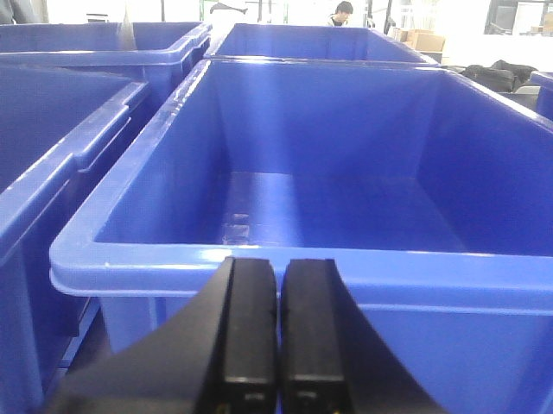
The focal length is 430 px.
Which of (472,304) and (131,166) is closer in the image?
(472,304)

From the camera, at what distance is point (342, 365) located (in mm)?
74

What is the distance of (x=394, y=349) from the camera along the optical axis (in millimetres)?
208

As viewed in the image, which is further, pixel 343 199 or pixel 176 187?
pixel 343 199

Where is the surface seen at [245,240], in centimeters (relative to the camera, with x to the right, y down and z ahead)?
(-2.3, 6.0, 48.7)

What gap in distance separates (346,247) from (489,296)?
0.309m

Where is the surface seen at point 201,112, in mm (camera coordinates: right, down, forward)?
(-73, -85, 482)

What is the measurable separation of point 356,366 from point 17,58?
53.2 cm

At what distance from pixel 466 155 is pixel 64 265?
462 millimetres

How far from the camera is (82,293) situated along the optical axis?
0.599 feet

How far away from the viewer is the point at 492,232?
0.438 metres

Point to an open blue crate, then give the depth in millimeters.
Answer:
(337, 211), 557 millimeters

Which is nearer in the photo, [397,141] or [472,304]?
[472,304]

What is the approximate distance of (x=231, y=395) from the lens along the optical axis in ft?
0.248

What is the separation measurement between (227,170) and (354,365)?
569 mm

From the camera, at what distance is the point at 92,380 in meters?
0.062

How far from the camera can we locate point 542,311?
182 mm

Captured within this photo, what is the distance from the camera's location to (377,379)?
0.070 m
